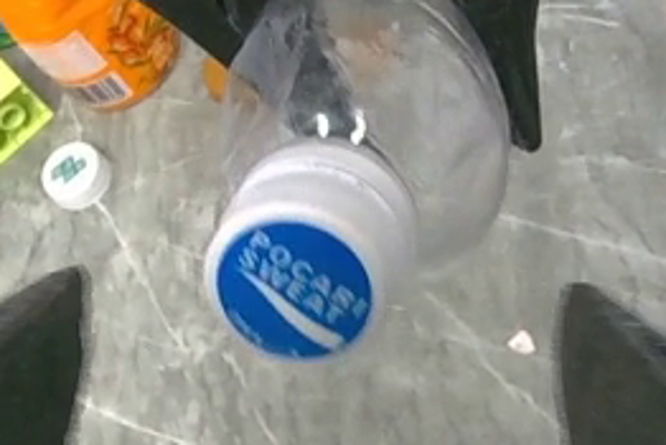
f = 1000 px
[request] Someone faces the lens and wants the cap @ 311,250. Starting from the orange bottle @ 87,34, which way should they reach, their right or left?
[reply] left
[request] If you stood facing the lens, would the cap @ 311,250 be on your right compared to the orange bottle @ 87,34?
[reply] no
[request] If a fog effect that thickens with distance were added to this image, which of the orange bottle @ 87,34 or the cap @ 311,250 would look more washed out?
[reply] the orange bottle
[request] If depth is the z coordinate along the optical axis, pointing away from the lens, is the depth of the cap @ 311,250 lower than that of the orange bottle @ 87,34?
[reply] yes
